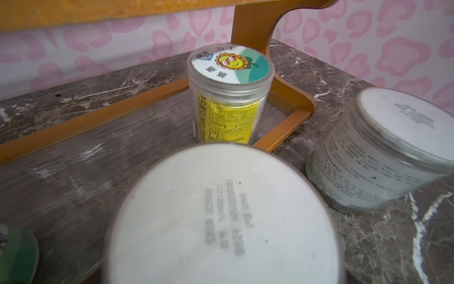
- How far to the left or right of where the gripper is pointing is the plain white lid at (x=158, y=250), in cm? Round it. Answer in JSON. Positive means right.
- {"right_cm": -2}
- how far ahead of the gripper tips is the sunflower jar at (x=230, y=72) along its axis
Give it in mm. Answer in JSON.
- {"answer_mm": 85}
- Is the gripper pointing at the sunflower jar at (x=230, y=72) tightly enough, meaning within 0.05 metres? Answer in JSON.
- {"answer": false}
